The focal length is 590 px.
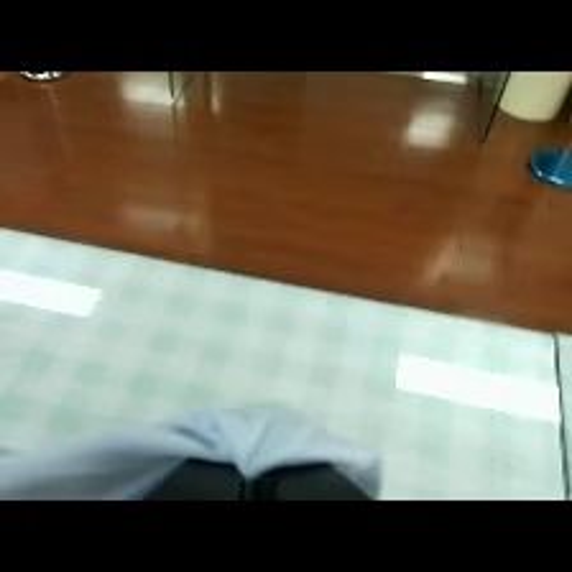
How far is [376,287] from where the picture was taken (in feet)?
2.873

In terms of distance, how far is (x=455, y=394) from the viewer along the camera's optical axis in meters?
0.773

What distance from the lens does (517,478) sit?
69.6 centimetres

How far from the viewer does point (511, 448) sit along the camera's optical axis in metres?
0.720

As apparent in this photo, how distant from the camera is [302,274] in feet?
2.920

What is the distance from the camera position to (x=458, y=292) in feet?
2.859

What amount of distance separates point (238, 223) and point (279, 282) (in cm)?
13.8

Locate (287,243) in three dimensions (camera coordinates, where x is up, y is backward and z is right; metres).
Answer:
(0.117, -0.927, 0.062)

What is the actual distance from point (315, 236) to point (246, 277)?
0.455 ft

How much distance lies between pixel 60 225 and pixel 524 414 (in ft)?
2.429

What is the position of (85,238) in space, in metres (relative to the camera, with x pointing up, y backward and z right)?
(0.126, -0.934, -0.260)

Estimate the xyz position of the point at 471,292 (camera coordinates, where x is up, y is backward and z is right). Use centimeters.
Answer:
(3.8, -87.1, 33.1)

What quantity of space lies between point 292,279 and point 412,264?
18.9cm

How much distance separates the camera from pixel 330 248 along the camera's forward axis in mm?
921

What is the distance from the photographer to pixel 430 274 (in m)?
0.890

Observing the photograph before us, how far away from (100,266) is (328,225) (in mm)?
367

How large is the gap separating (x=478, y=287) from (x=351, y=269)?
190mm

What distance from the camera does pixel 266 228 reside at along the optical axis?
0.946 m
